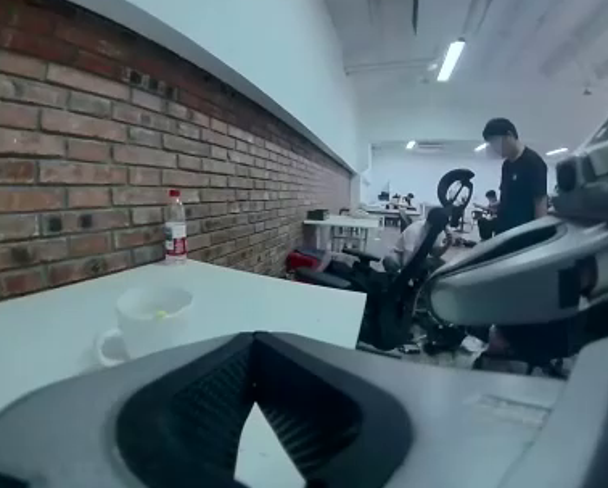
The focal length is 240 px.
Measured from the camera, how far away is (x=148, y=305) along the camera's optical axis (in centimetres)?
28.8

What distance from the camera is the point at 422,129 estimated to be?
12.401ft

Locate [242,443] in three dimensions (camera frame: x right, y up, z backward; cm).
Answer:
(-4.9, -19.4, -19.8)

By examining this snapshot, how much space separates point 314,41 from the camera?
1.558 metres

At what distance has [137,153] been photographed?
54.2 centimetres

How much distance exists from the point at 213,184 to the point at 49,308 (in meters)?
0.699

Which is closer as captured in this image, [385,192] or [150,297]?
[150,297]

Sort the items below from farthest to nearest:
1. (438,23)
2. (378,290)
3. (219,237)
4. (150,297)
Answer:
(438,23)
(378,290)
(219,237)
(150,297)

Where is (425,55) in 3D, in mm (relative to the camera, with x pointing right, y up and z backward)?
(1746, 2398, -2654)

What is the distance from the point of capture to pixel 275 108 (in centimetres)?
112.4

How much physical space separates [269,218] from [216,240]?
0.484m

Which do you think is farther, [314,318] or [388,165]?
[388,165]

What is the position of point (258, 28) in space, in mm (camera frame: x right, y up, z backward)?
(-149, 916, -798)

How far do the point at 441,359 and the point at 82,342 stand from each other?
185.4 centimetres

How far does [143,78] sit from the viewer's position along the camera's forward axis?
506 mm

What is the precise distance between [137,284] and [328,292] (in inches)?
17.81

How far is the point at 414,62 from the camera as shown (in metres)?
2.761

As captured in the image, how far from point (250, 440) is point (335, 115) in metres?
2.548

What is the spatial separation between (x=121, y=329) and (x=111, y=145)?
1.659 ft

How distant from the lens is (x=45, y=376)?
180mm

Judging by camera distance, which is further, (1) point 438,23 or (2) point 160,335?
(1) point 438,23

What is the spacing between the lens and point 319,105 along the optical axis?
171.7 centimetres

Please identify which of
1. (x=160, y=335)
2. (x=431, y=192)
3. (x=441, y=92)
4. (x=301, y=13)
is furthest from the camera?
(x=431, y=192)
